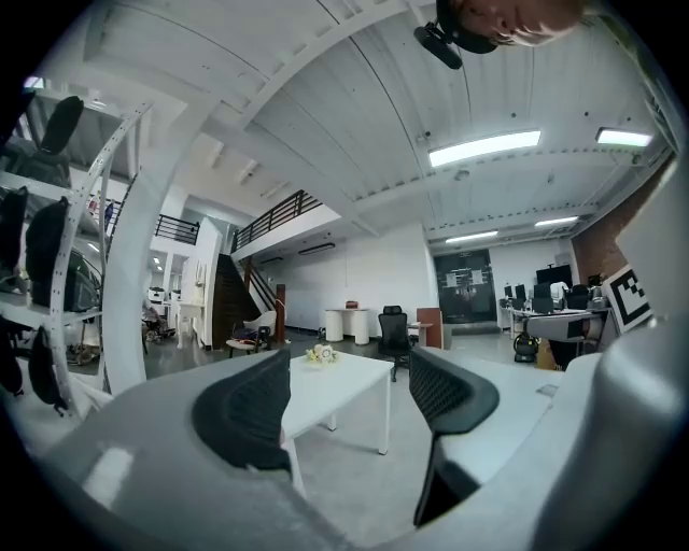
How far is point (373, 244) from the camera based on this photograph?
3.862m

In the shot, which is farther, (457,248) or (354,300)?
(457,248)

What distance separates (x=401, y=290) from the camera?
336.6cm

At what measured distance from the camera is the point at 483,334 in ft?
12.437

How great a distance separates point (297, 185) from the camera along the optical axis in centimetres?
194.3

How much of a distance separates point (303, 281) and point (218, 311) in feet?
9.092

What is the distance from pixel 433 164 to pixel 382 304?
2.847 m

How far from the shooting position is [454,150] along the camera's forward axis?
112.9cm

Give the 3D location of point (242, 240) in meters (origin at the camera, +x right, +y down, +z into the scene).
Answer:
(-4.081, -1.173, 5.671)

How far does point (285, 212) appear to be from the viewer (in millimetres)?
4135

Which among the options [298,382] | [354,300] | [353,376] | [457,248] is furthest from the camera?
[457,248]

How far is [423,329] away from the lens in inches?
105.36

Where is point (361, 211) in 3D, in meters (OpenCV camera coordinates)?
(0.242, -1.018, 2.697)

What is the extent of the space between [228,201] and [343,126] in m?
6.594

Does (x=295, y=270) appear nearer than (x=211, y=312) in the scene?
No

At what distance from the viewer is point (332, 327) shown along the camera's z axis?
11.586 ft

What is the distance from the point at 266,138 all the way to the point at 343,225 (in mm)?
2451

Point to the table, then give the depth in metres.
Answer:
[335, 391], 0.627 metres
